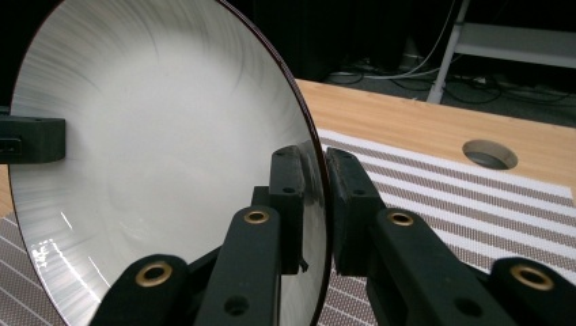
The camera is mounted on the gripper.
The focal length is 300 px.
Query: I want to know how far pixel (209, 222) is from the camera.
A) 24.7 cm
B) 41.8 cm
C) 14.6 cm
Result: C)
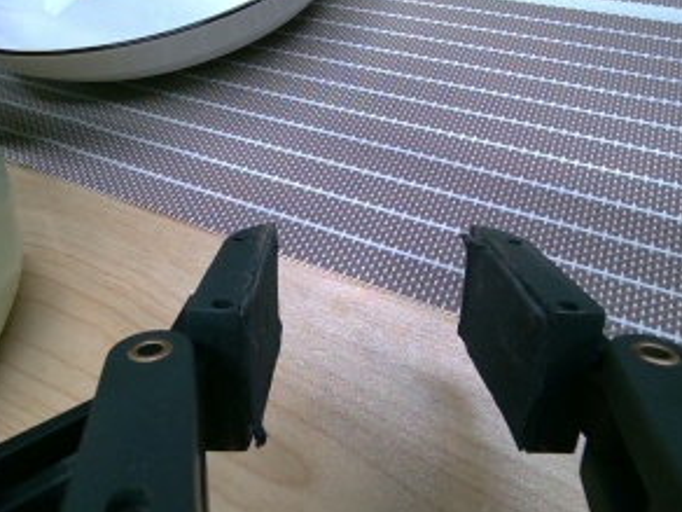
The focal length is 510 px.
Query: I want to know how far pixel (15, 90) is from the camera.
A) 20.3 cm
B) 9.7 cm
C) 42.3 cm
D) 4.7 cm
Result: A)
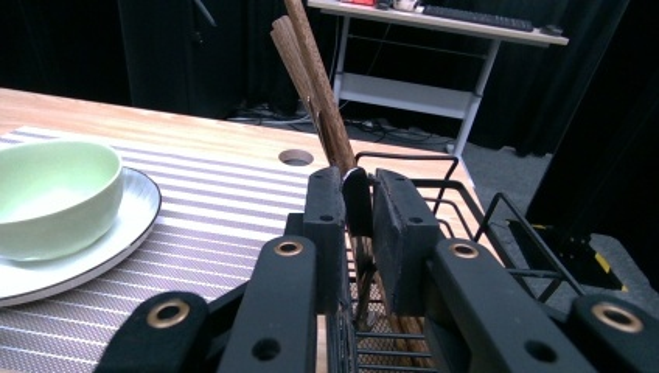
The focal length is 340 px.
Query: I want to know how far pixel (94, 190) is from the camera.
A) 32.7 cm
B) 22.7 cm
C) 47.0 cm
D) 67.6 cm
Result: A)
